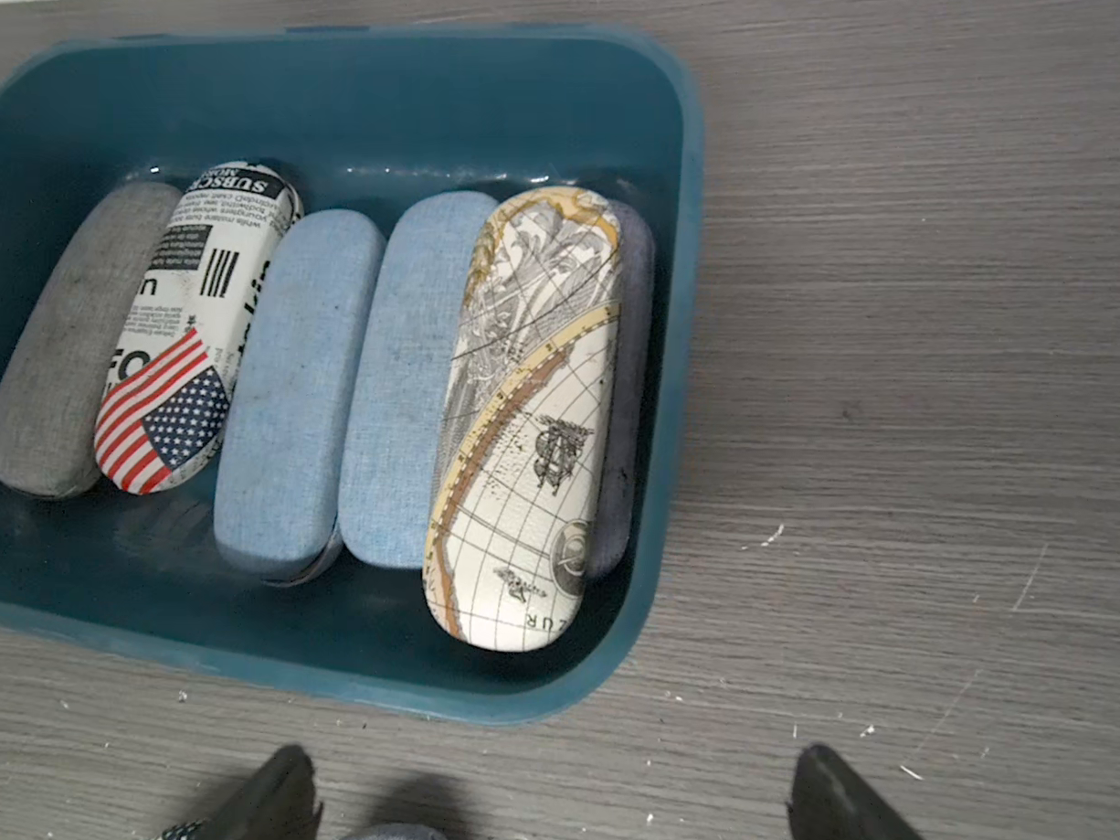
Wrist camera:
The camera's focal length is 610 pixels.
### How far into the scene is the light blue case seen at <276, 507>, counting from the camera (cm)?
Around 24.9 centimetres.

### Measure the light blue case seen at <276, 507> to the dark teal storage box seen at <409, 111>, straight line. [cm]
Around 18.1 centimetres.

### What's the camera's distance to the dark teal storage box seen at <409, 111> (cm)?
Around 29.3 centimetres.

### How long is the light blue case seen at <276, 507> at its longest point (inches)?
Around 6.2 inches.

